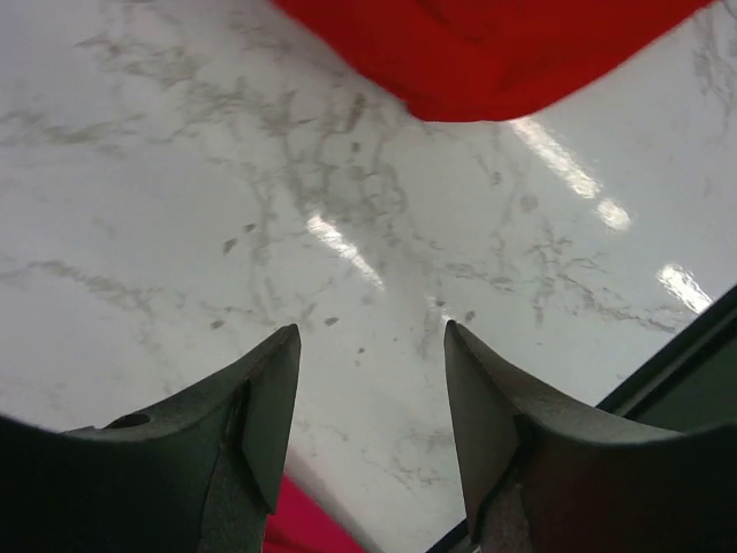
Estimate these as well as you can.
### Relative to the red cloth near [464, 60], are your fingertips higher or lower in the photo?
lower

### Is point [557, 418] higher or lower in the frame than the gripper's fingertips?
lower

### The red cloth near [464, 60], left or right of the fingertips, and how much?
56 mm right

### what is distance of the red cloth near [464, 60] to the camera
274 mm

